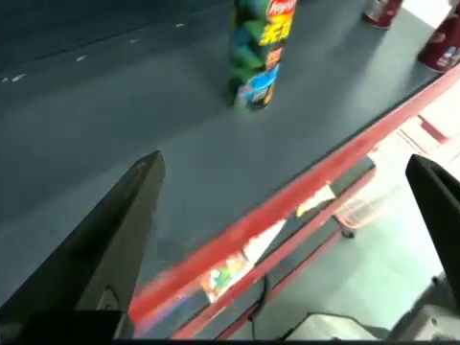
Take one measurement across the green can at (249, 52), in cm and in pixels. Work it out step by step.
Real size ≈ 6.3 cm
Endpoints: (230, 50), (280, 56)
Size in pixels = √((280 - 230)² + (56 - 50)²) = 50 px
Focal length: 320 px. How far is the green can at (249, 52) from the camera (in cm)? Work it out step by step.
Distance from the camera = focal length · real size / size in pixels = 320 · 6.3 / 50 = 40.3 cm
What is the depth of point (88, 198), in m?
0.35
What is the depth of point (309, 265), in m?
1.30
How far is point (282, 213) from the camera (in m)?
0.41
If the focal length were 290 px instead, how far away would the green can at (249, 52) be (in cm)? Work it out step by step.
Distance from the camera = focal length · real size / size in pixels = 290 · 6.3 / 50 = 36.5 cm
